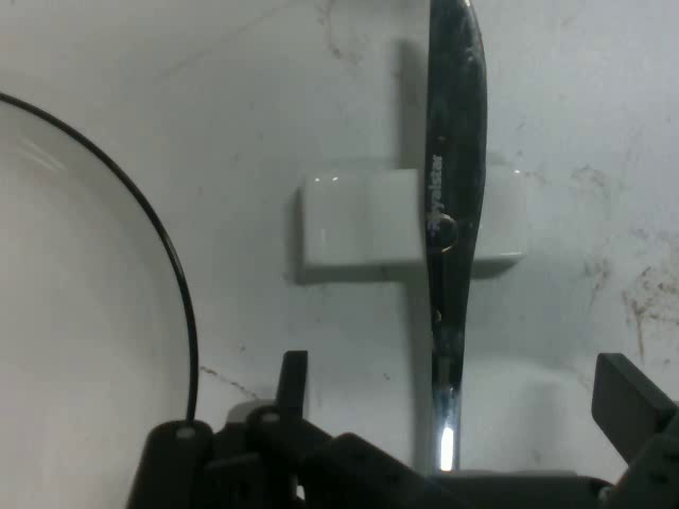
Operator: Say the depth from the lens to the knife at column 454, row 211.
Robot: 0.207 m or so.
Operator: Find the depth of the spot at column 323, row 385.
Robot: Estimated at 0.225 m.
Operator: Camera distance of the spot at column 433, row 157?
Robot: Around 0.208 m.
